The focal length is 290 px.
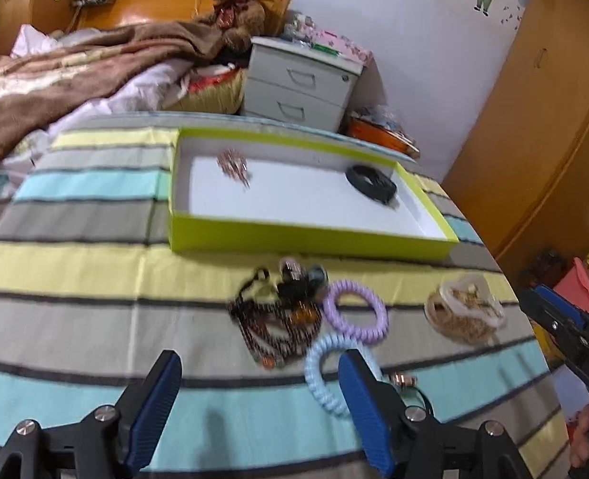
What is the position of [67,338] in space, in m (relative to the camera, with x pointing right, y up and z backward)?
(-0.131, -0.054, -0.125)

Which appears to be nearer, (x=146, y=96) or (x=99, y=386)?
(x=99, y=386)

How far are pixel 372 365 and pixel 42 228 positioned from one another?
0.27 m

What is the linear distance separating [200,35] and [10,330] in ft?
3.98

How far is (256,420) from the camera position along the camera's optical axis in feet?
0.43

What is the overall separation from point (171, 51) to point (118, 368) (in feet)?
3.03

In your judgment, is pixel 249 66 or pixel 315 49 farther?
pixel 315 49

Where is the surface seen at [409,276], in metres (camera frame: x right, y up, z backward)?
(0.108, -0.032, -0.259)

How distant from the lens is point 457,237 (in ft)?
1.18

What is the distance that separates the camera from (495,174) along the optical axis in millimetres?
893

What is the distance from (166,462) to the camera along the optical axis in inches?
3.96

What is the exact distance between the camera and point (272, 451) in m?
0.12

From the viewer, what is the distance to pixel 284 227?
20.1 cm

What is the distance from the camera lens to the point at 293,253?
229mm

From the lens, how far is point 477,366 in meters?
0.21

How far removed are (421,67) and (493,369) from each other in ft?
4.69

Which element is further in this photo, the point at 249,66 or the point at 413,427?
the point at 249,66

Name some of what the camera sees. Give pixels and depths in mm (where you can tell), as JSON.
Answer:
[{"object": "black band", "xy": [372, 181]}, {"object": "light blue coil tie", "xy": [317, 381]}, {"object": "pink brooch", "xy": [232, 165], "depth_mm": 294}, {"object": "green tray", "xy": [311, 237], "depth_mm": 216}, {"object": "brown blanket", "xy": [24, 93]}, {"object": "purple coil tie", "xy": [354, 306]}]
